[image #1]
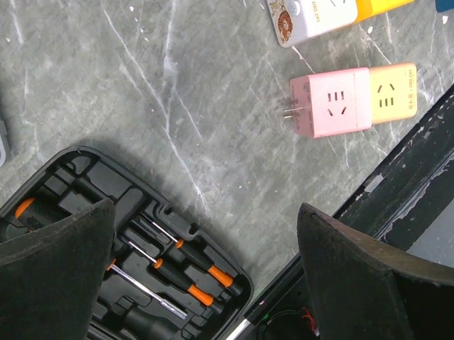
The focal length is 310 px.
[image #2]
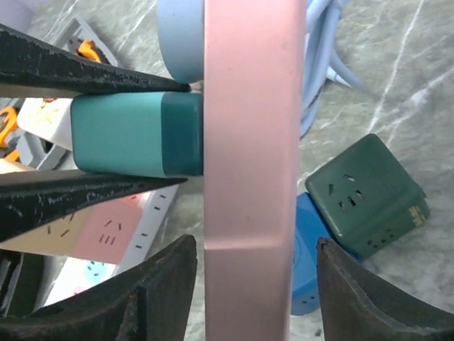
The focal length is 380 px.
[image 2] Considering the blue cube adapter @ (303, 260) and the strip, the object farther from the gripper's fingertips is the blue cube adapter.
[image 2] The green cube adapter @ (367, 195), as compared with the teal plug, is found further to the right in the image.
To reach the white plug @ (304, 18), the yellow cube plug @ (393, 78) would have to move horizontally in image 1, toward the left.
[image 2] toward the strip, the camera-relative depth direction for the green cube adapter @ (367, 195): closer
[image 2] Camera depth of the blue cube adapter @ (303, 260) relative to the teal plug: farther.
